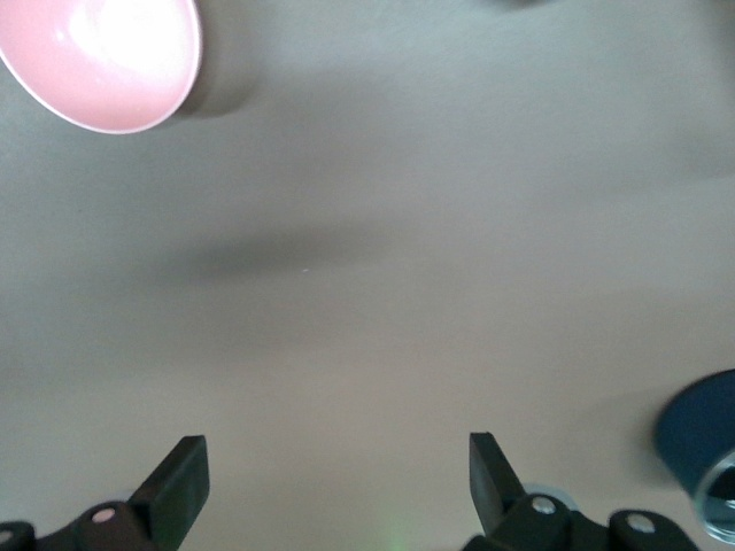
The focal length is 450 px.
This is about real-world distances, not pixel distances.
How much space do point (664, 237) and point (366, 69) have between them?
1.003 ft

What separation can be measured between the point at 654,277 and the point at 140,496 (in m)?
0.456

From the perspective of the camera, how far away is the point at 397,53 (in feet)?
1.114

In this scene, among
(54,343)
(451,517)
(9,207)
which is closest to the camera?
(9,207)

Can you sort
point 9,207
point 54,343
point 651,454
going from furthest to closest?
point 651,454 → point 54,343 → point 9,207

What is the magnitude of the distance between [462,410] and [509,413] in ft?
0.177

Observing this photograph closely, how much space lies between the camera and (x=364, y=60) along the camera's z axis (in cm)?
34.2

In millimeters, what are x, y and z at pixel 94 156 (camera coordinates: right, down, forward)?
(-235, -103, 376)

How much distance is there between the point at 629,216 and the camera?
15.58 inches

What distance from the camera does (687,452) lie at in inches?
18.08

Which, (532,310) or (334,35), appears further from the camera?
(532,310)

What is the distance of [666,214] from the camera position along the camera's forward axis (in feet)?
1.295

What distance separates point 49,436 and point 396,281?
17.92 inches

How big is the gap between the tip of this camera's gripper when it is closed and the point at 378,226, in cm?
26.1

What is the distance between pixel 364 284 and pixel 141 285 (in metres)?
0.217

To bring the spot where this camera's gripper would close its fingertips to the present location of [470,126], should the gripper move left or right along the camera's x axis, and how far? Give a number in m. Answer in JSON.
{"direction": "right", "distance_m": 0.093}

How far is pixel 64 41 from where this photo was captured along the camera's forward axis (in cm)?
32.0

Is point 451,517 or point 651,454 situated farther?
point 451,517

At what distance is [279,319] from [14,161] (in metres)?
0.267

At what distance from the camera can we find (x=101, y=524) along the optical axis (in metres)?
0.100

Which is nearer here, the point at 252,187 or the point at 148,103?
the point at 148,103

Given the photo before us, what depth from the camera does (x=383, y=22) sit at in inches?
12.99

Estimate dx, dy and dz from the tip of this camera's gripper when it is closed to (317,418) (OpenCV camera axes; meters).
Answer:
(-0.049, 0.101, 0.341)

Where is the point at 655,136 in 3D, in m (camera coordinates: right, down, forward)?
(0.236, -0.117, 0.365)

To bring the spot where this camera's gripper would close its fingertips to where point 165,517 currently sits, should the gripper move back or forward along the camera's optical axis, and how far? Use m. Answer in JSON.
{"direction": "back", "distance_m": 0.045}

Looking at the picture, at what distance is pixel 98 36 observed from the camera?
32.7cm

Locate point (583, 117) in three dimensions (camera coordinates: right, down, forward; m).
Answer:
(0.174, -0.130, 0.359)
